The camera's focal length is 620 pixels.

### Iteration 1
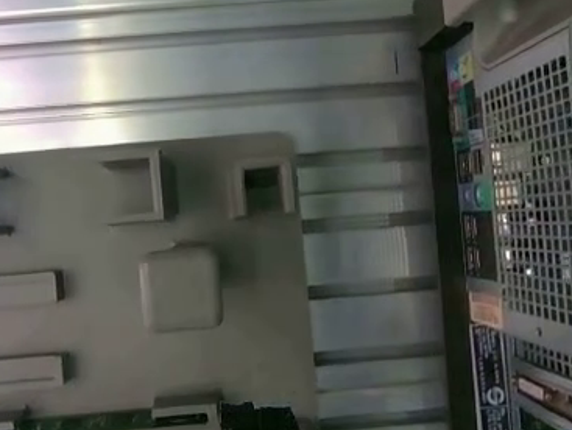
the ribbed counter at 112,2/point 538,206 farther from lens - The ribbed counter at 112,2

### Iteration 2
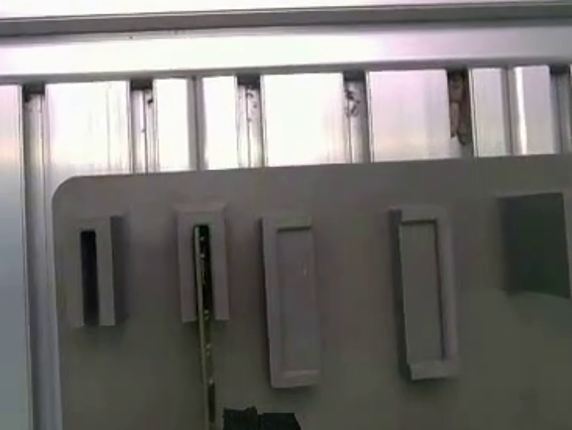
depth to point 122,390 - 21.4 centimetres
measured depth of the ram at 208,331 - 20.9 centimetres

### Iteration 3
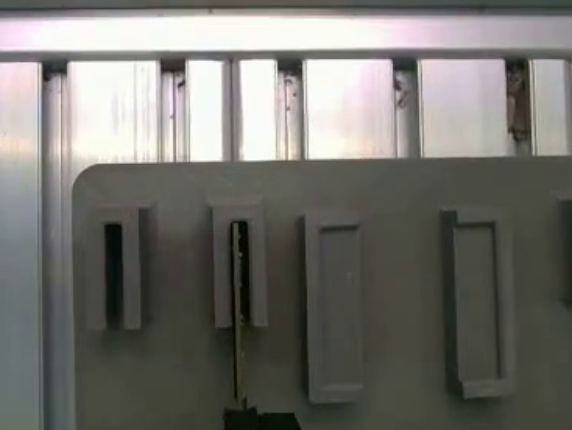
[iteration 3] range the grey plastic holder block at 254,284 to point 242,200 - 3.3 centimetres
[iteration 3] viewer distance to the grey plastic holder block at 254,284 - 17.7 centimetres

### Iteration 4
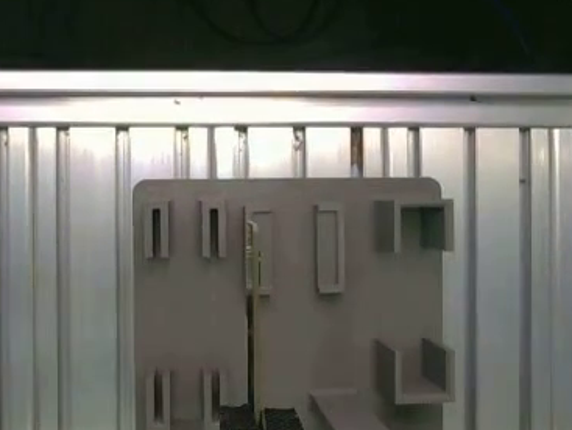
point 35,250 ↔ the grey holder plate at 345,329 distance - 21.4 centimetres

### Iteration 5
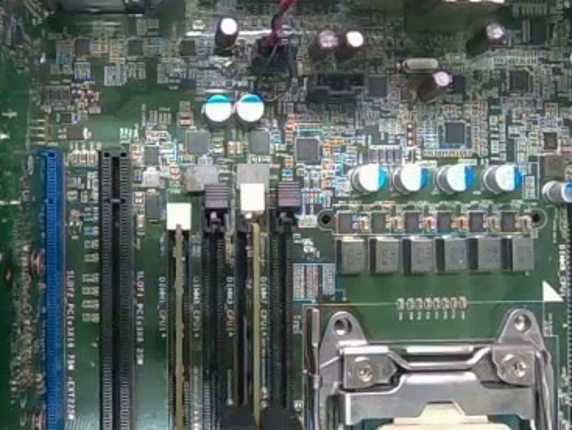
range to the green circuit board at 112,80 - 18.0 centimetres

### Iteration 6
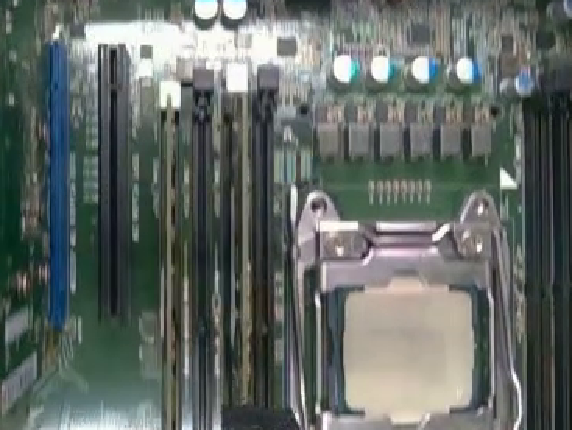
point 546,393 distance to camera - 22.1 centimetres
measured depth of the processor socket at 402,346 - 20.8 centimetres
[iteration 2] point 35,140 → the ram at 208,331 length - 9.5 centimetres
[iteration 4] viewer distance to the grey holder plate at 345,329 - 42.3 centimetres
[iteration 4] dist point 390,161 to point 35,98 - 24.4 centimetres
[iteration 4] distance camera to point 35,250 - 39.7 centimetres
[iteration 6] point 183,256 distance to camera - 20.1 centimetres
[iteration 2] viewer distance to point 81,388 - 21.2 centimetres
